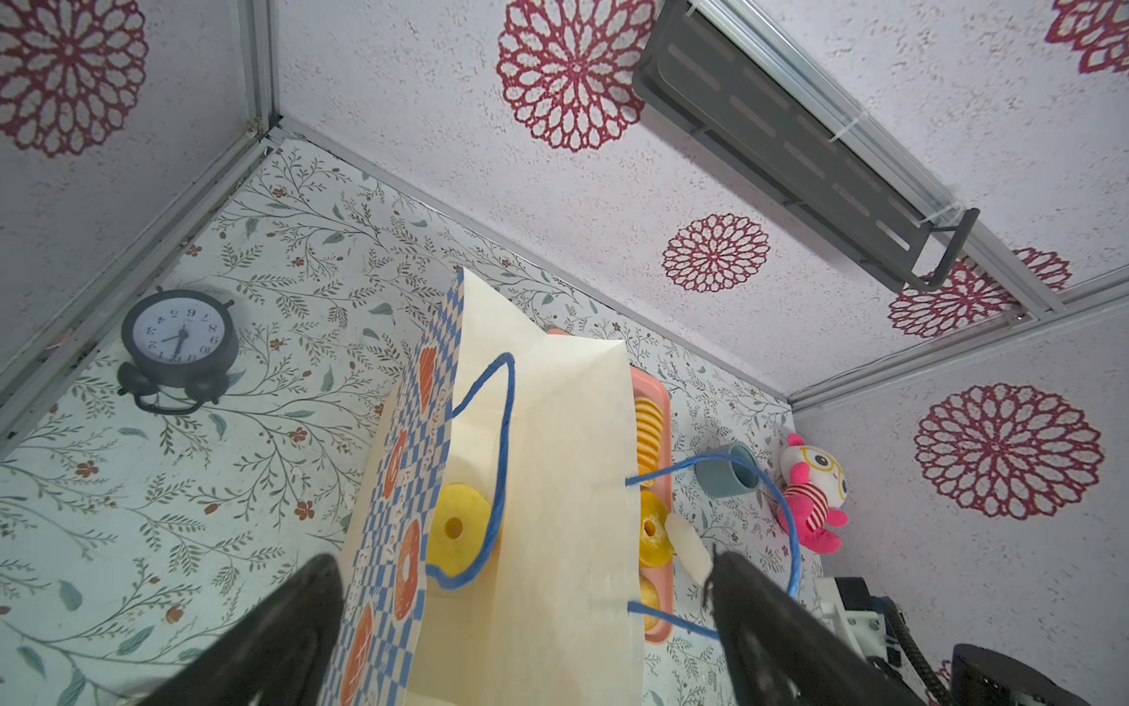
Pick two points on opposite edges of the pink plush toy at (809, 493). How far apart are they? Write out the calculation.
True span ≈ 11.8 cm
Opposite edges: (784, 495), (846, 491)
Apparent span = √((846 − 784)² + (495 − 491)²) = 62 px
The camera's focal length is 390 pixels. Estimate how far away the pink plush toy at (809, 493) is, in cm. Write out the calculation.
Distance = focal length × true span ÷ apparent span = 390 × 11.8 ÷ 62 = 74.2 cm
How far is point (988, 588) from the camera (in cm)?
59.2
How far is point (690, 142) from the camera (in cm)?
54.4
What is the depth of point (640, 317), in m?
0.80
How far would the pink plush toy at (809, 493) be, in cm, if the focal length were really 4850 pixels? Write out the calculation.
Distance = focal length × true span ÷ apparent span = 4850 × 11.8 ÷ 62 = 923.1 cm
